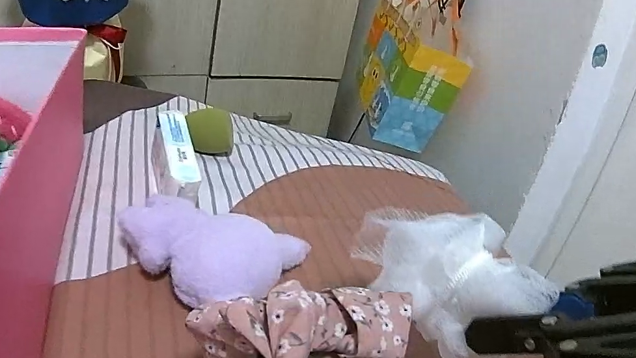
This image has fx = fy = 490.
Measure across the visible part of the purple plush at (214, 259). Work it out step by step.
True size ≈ 9.9 cm
Edge pixels: (122, 235), (280, 277)
Size in pixels = √((280 − 122)² + (277 − 235)²) = 163 px
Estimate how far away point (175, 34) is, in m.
0.962
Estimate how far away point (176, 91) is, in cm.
104.8
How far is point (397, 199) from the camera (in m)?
0.437
